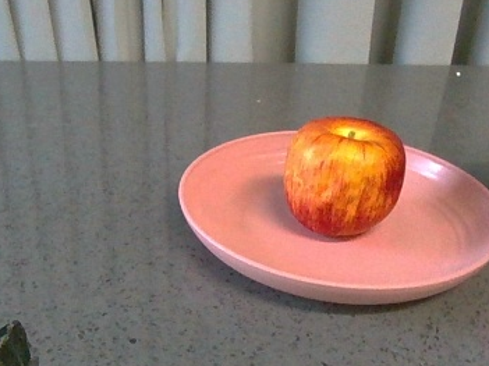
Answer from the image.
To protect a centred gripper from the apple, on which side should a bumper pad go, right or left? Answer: right
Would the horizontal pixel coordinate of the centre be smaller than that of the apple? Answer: yes
